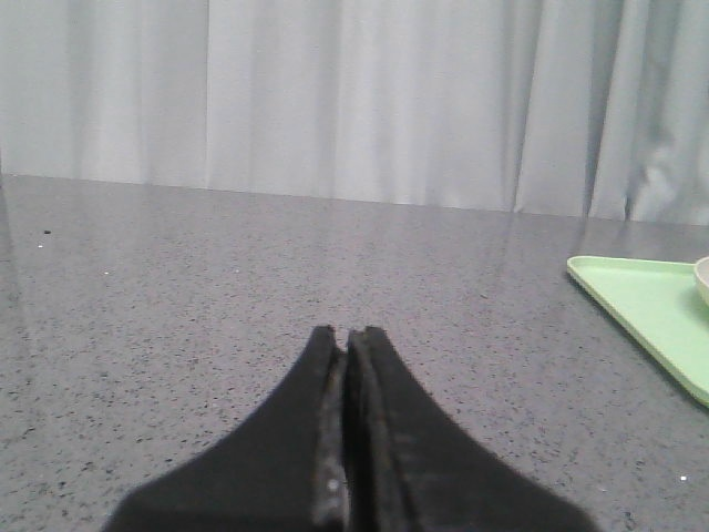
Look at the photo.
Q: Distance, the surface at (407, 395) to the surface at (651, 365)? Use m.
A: About 0.340 m.
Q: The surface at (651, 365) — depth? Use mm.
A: I'd say 365 mm.
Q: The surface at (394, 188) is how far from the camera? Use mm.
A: The surface at (394, 188) sits about 777 mm away.
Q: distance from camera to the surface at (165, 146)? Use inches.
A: Estimated at 29.9 in.
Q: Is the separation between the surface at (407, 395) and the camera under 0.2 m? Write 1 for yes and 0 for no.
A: 1
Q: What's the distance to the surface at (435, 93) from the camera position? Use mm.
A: It's 734 mm away.
